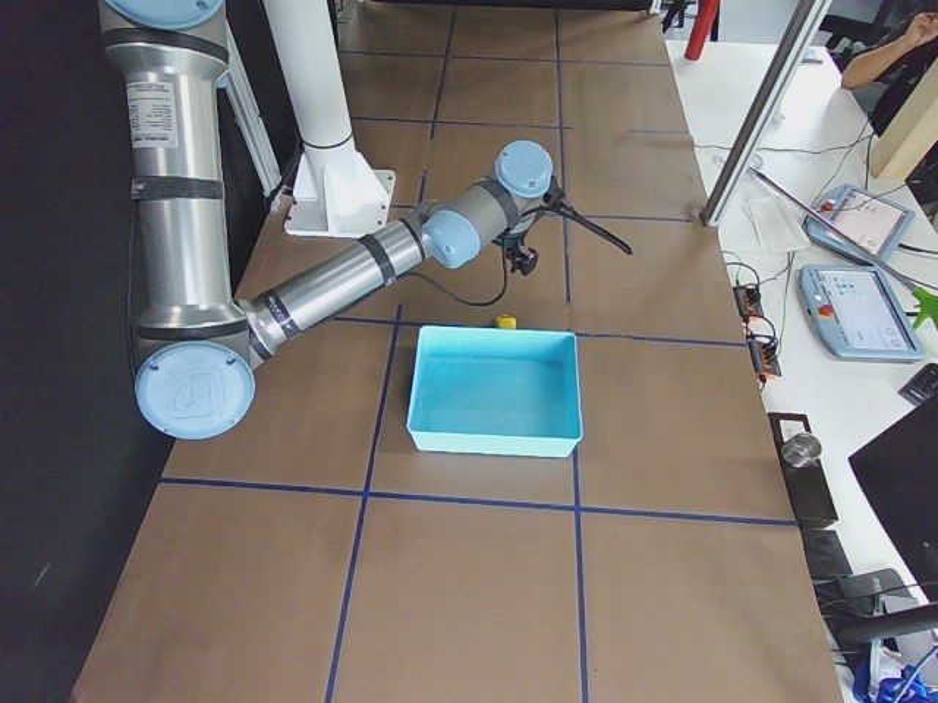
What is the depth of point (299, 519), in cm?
99.9
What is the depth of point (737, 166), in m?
1.284
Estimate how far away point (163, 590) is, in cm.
92.9
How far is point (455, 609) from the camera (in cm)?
91.1
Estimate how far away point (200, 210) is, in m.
0.578
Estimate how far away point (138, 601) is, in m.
0.918
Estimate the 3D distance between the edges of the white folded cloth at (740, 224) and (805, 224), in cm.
17.5
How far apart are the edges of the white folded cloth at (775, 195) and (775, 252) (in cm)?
21.9
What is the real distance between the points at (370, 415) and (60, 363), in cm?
52.9
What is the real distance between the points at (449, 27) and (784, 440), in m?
1.848
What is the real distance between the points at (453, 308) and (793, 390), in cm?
82.1
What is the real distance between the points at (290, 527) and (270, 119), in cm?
93.0
